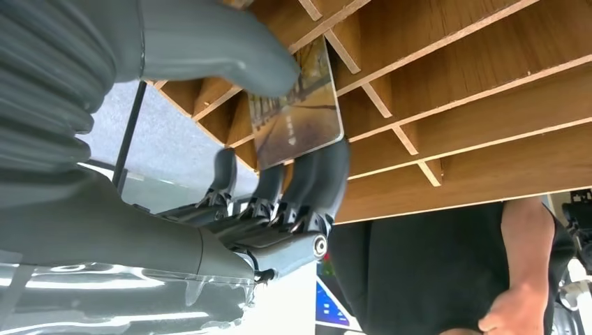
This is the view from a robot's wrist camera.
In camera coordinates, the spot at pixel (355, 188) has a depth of 18.2 cm.
